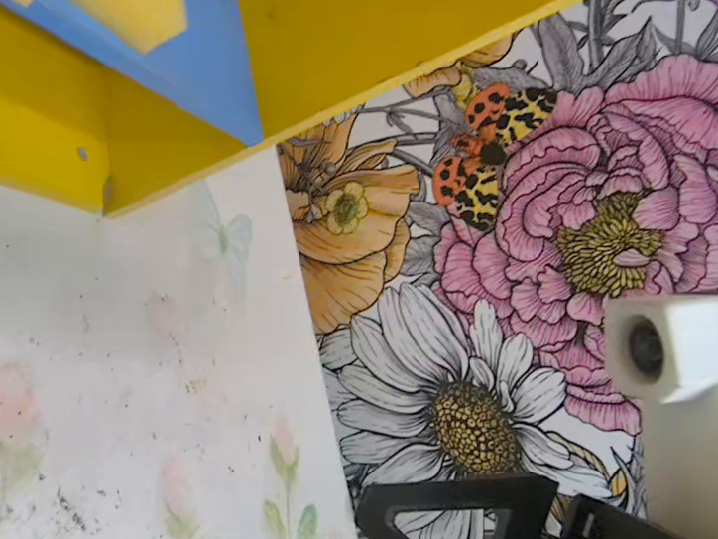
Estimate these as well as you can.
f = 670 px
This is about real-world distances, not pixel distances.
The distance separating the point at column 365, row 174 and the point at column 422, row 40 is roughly 0.47m.
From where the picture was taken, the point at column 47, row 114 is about 0.43m away.
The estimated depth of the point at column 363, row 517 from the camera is 0.26m.
